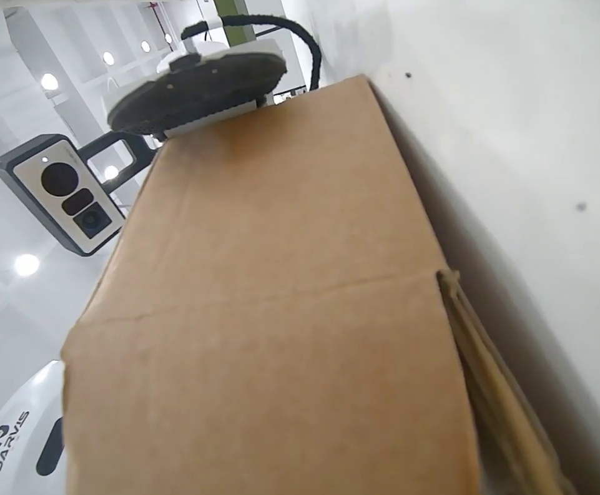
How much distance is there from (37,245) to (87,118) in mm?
2175

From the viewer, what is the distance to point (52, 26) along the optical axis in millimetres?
3866

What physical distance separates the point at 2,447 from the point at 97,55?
6627mm

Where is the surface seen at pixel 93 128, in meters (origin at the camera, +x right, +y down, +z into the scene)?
(-3.443, -1.938, 4.493)

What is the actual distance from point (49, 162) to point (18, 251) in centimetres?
488.0

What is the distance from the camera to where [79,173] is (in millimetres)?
164

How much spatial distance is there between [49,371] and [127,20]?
771.7cm

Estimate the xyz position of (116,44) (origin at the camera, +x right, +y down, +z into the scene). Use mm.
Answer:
(-3671, -3994, 5151)

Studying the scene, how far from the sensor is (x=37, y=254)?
3778 mm

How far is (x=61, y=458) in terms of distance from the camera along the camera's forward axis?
368 millimetres

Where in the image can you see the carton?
(275,300)

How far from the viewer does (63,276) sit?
13.379 ft

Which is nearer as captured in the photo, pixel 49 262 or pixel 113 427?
pixel 113 427

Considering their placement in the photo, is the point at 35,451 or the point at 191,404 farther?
the point at 35,451

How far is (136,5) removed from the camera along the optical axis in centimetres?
574.6

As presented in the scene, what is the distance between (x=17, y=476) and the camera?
1.106ft

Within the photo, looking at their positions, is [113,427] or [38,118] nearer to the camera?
[113,427]

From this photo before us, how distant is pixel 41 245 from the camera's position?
3850mm
